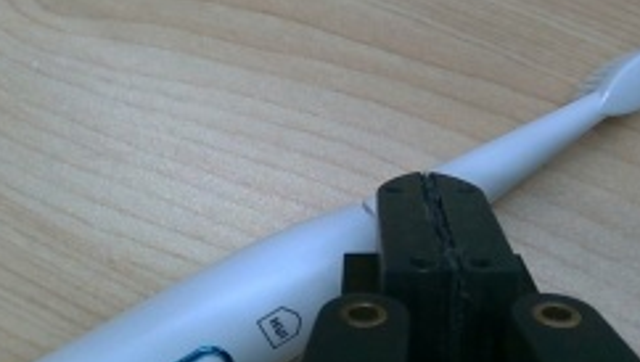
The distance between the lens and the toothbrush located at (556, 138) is 119 mm.
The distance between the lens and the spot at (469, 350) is 75 mm.
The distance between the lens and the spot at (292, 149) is 138 mm.
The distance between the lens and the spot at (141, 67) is 152 mm.
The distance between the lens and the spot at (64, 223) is 139 mm.
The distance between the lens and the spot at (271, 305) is 93 mm.
